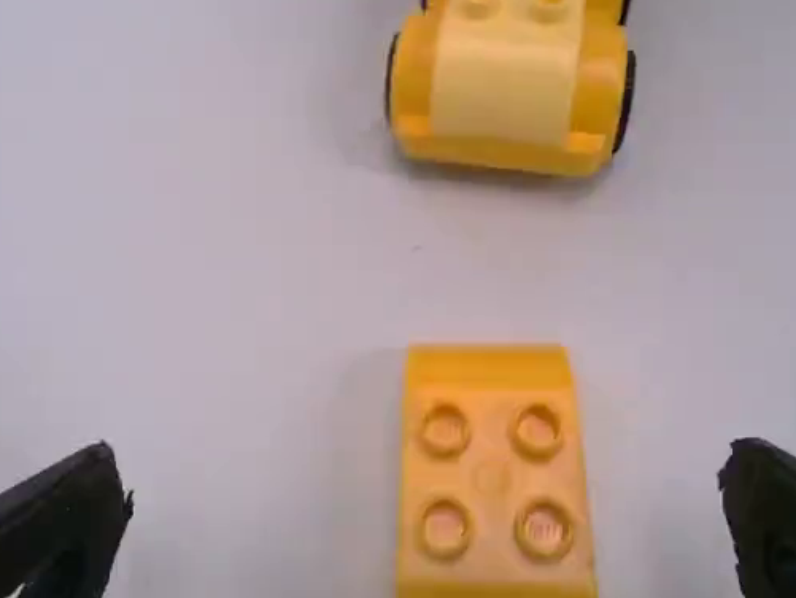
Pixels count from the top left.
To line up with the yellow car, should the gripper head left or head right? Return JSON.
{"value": "right"}
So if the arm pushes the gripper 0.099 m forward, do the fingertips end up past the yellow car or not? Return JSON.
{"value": true}
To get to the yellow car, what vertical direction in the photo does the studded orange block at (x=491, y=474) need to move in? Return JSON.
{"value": "up"}
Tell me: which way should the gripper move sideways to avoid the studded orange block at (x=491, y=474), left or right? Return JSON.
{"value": "left"}
